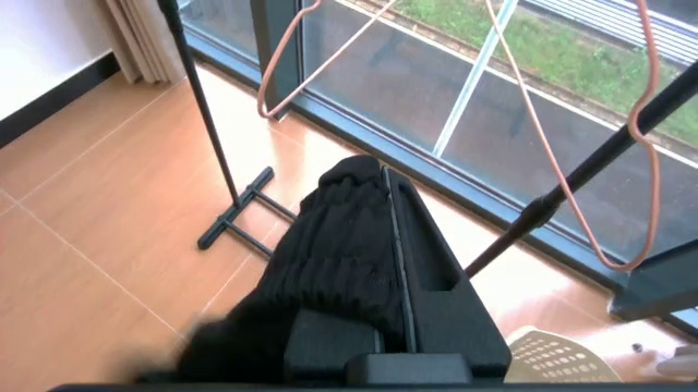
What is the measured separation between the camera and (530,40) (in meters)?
0.81

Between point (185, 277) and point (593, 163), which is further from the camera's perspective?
point (185, 277)

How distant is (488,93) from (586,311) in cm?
77.4

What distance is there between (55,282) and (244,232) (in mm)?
597

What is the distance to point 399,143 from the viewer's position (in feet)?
4.33

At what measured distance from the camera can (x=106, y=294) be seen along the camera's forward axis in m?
1.10

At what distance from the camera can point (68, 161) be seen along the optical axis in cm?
132.5

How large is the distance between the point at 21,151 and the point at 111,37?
553 millimetres

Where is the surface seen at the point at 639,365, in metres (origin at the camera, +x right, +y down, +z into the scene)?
(0.892, 0.520, 1.067)

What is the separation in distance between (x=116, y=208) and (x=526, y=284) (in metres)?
1.43

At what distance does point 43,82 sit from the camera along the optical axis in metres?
1.37

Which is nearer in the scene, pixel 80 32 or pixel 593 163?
pixel 593 163

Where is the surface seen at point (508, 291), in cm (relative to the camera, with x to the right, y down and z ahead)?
(52.8, 31.4, 115.2)

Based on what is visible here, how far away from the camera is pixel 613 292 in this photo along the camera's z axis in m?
1.15

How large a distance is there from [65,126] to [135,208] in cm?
51.5

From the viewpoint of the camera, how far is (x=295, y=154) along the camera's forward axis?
134.9 centimetres

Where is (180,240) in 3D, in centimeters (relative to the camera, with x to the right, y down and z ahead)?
(-57.2, 15.4, 121.1)

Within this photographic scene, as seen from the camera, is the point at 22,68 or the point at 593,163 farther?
the point at 22,68

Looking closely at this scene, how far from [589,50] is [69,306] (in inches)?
60.96

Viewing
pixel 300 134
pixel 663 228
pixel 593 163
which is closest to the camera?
pixel 593 163

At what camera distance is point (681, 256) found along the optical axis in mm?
979

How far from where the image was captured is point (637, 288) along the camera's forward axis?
1.07m

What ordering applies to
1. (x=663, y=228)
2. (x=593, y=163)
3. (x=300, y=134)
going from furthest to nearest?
1. (x=300, y=134)
2. (x=663, y=228)
3. (x=593, y=163)
